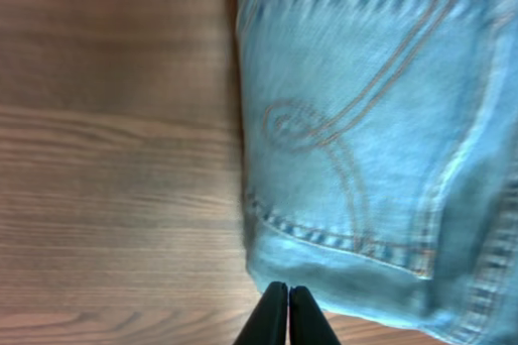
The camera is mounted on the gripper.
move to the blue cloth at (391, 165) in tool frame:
5.4 centimeters right; 0.4 centimeters up; 8.8 centimeters forward
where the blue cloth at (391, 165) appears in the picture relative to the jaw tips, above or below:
above
